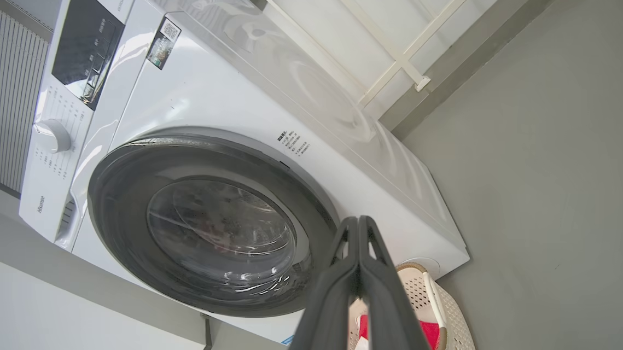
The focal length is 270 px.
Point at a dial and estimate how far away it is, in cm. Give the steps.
Pixel: (52, 135)
Opposite edges: (48, 119), (57, 152)
Span in pixels = sqrt((57 - 48)^2 + (152 - 119)^2) = 34 px
Actual span ≈ 5.7 cm
Depth = focal length * actual span / span in pixels = 270 * 5.7 / 34 = 45.3 cm
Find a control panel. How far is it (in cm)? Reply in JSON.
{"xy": [82, 50], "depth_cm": 38.0}
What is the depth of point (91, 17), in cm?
35.7
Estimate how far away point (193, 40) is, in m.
0.37
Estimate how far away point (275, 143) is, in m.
0.44
